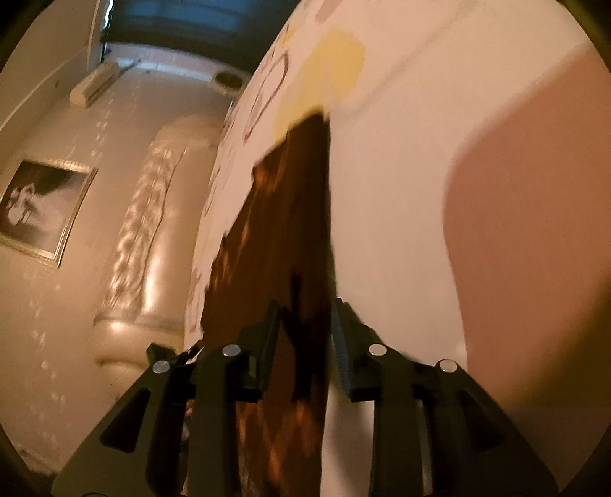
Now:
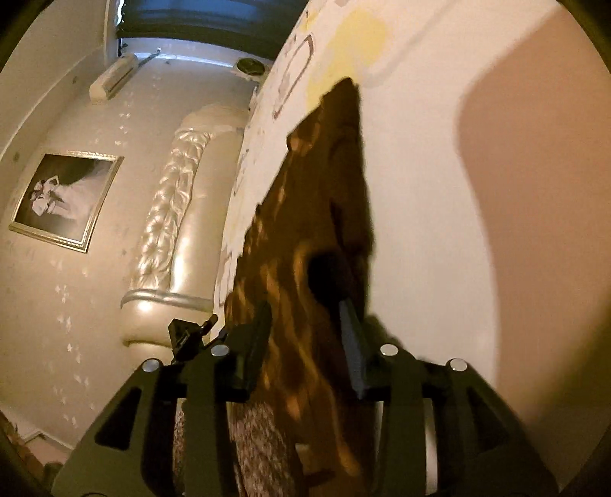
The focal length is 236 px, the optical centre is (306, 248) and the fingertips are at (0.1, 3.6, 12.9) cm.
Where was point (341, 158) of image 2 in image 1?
[303, 205]
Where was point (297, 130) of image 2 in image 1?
[263, 164]
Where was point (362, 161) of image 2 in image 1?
[327, 205]
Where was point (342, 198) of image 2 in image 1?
[302, 252]
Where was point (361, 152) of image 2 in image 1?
[327, 194]
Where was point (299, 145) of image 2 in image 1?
[264, 180]
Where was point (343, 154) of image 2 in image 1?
[306, 202]
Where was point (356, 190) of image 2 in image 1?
[315, 245]
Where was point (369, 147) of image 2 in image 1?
[335, 191]
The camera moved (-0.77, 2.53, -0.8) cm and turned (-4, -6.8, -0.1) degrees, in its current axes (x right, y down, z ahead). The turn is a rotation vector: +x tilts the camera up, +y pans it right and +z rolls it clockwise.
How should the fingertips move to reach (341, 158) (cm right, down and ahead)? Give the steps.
In image 1: (303, 205)
Lens distortion: too large to triangulate
Estimated depth ≈ 16.6 cm
Right of the camera ≈ 2.6 cm
Down from the camera ≈ -6.7 cm
Offset = (right, down, depth) - fingertips = (2.6, -6.7, 16.6) - (0.1, 3.6, 12.9) = (2.5, -10.3, 3.7) cm
Between the fingers? no
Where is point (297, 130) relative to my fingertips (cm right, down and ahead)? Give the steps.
In image 1: (263, 164)
Lens distortion: too large to triangulate
Estimated depth ≈ 30.4 cm
Right of the camera ≈ -1.4 cm
Down from the camera ≈ -16.6 cm
Offset = (right, down, depth) - fingertips = (-1.4, -16.6, 30.4) - (0.1, 3.6, 12.9) = (-1.5, -20.2, 17.5) cm
Between the fingers? no
